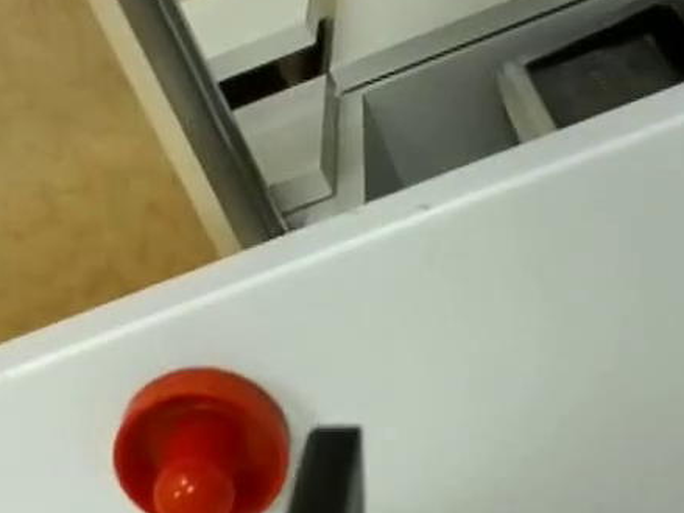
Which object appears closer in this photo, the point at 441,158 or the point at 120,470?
the point at 120,470

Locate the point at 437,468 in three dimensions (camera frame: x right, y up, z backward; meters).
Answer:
(0.044, -0.098, -0.519)

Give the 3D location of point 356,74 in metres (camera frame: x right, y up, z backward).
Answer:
(0.012, 0.132, -0.850)

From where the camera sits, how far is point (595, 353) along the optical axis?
0.494 m

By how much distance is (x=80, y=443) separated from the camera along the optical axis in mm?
498

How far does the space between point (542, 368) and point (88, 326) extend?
0.195 m

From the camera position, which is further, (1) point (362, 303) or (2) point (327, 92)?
(2) point (327, 92)

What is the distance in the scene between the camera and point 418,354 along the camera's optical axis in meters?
0.491

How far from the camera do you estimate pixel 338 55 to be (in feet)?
2.919

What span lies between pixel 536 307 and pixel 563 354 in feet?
0.089

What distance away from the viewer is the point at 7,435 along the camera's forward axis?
1.626ft

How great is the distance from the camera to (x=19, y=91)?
0.606m

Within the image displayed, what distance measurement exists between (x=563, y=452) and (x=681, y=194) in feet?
0.438

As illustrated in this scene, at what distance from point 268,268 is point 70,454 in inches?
4.81

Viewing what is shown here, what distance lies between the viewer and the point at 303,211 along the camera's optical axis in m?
0.693

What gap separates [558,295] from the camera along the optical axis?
482mm

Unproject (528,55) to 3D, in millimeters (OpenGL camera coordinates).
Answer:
(137, 145, -833)

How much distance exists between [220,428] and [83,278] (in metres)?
0.196

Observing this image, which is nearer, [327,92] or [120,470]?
[120,470]

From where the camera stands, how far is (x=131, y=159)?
623 millimetres

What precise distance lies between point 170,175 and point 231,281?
6.80 inches
